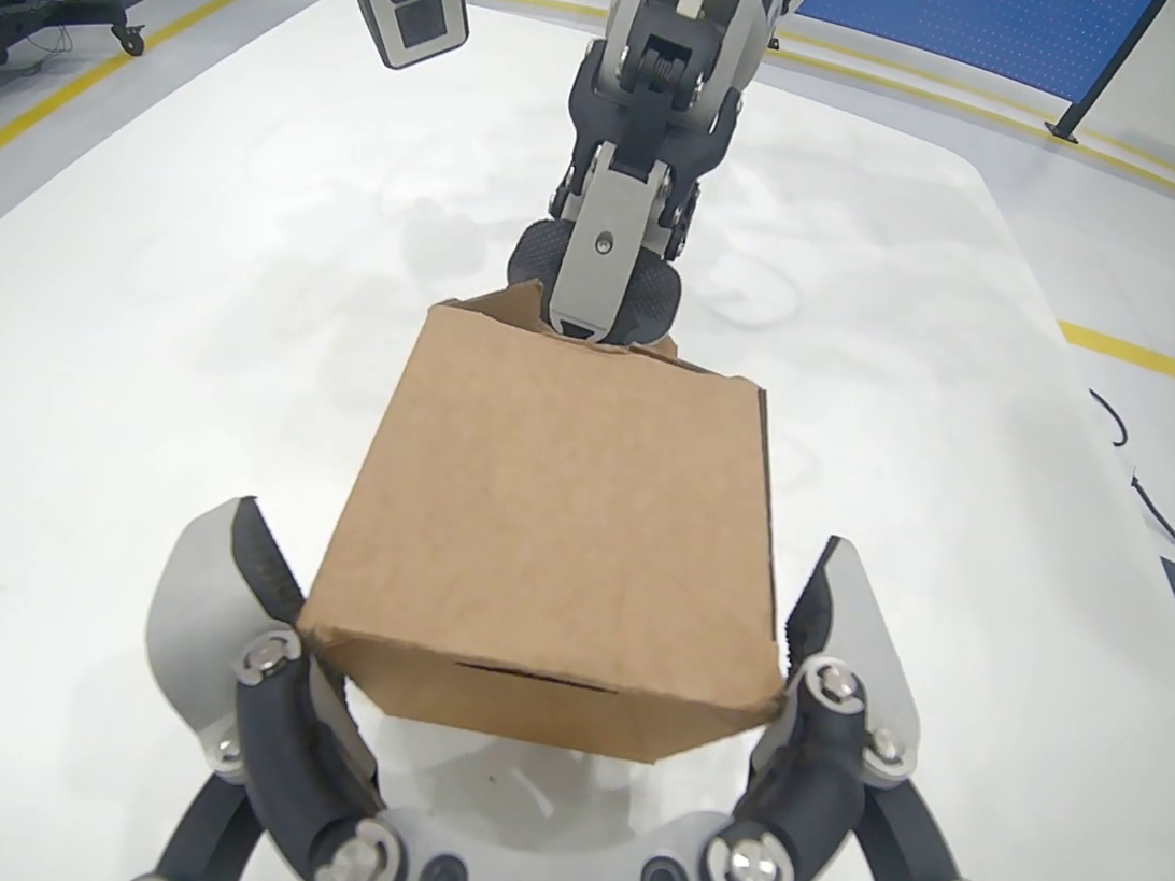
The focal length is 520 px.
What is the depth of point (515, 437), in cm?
10.3
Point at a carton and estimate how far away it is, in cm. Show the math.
Position in the image: (560, 543)
Edge pixels: (365, 458), (774, 632)
Size in pixels = sqrt((774 - 365)^2 + (632 - 458)^2) = 444 px
Physical size: about 8.2 cm
Depth = focal length * physical size / size in pixels = 520 * 8.2 / 444 = 9.6 cm
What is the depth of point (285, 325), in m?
0.218
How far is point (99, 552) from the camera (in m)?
0.158
